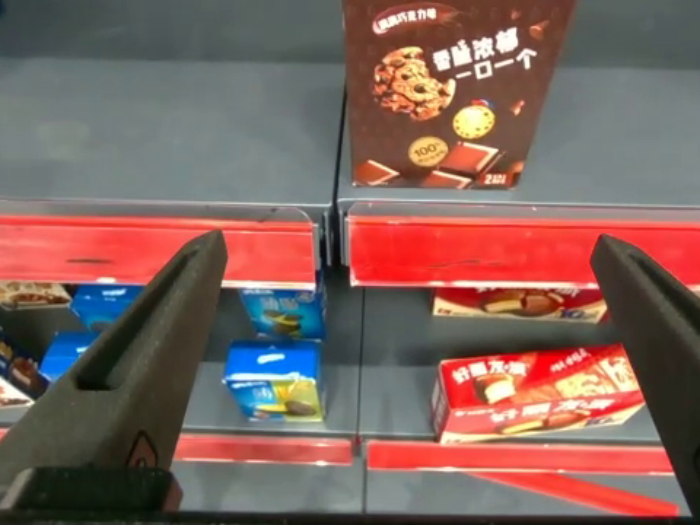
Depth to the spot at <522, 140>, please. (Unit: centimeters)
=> Somewhere near 22.9 cm.
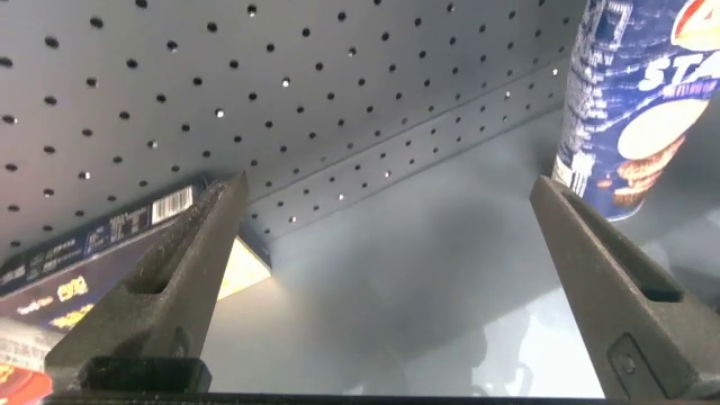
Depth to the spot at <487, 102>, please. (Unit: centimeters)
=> Somewhere near 32.4 cm.
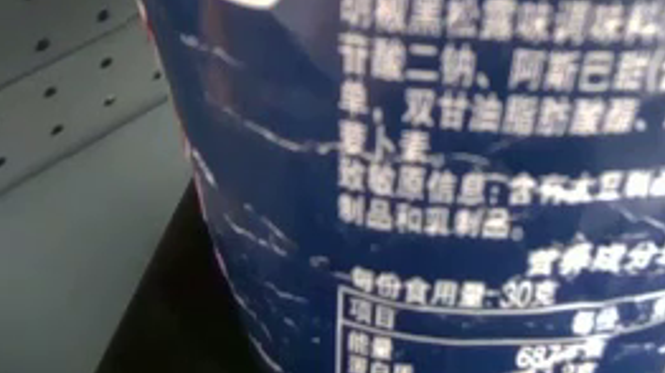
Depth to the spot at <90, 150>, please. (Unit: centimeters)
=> Somewhere near 35.1 cm.
